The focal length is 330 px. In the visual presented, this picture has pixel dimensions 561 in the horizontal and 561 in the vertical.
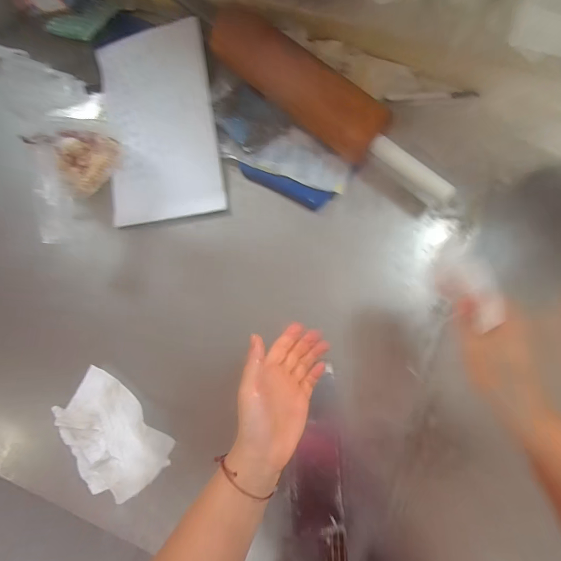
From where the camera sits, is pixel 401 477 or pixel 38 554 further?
pixel 38 554

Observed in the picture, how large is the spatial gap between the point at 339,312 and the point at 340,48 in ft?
1.26

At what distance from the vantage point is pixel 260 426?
0.30 meters

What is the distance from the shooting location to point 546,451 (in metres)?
0.28

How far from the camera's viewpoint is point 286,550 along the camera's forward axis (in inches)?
16.96

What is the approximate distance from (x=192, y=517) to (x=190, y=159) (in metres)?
0.44

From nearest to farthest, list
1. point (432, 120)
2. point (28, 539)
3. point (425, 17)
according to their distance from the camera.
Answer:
point (425, 17)
point (432, 120)
point (28, 539)

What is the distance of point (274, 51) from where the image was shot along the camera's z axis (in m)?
0.45

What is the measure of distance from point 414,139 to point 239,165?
273 millimetres

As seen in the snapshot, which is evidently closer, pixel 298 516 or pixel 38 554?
pixel 298 516

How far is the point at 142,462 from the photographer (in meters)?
0.44

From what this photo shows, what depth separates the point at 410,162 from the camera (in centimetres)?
44.2

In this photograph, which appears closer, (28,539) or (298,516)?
(298,516)

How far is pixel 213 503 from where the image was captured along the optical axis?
0.29m

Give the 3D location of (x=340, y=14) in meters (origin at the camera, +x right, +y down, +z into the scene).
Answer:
(0.083, -0.368, 0.452)

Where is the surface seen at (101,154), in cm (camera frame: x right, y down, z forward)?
(-24.8, -17.5, 45.2)

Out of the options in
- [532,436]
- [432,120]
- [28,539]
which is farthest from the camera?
[28,539]

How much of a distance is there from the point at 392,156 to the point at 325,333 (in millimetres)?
262

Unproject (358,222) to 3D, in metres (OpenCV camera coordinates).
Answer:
(0.113, -0.084, 0.473)

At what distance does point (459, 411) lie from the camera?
17.43 inches

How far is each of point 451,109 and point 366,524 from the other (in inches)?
23.42

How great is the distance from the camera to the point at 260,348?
31.9 centimetres

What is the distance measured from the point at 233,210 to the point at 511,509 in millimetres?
543
